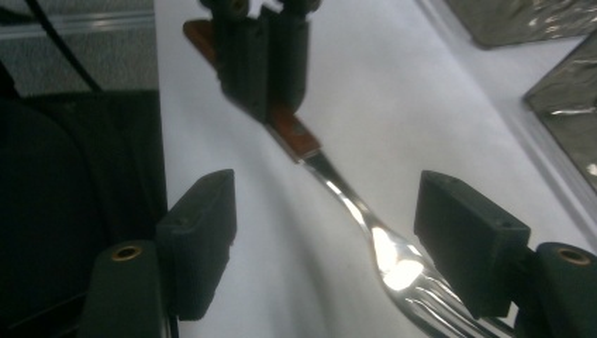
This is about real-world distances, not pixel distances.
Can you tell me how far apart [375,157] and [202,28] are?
11.6 centimetres

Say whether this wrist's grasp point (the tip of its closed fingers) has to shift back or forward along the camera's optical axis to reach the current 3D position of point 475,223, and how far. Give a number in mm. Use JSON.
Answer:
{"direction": "back", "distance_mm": 41}

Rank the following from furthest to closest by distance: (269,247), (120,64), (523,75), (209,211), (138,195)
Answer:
(120,64), (523,75), (138,195), (269,247), (209,211)

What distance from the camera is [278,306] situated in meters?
0.138

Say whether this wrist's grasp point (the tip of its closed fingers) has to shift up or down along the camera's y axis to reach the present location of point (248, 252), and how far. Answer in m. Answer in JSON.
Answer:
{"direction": "down", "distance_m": 0.034}

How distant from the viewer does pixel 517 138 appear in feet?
0.664

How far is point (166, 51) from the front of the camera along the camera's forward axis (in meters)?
0.204

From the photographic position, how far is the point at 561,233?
0.173 m

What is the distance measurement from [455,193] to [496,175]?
0.132m

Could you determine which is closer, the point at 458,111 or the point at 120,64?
the point at 458,111

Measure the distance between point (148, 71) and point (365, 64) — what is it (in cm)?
103.7

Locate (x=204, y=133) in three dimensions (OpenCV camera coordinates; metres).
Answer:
(-0.054, -0.021, 0.177)

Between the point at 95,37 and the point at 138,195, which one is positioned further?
the point at 95,37

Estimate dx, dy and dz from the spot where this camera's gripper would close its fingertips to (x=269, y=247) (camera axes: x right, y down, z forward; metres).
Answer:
(-0.023, 0.031, 0.038)

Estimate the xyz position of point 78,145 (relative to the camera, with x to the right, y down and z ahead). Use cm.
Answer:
(-15.4, -1.7, 21.3)

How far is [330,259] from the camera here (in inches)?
5.92

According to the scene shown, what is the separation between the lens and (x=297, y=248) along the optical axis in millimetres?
151

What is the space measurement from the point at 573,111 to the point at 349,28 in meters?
0.157

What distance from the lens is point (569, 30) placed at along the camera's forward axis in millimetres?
250

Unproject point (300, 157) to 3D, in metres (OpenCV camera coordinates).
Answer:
(0.001, -0.005, 0.123)

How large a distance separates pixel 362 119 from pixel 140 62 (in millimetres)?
1108

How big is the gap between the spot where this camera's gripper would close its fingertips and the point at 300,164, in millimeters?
17

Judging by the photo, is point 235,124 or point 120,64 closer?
point 235,124

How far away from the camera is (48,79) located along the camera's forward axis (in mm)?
1005

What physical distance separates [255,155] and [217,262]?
100 mm

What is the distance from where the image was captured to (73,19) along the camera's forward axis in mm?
1127

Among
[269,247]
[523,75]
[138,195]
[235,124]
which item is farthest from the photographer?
[523,75]
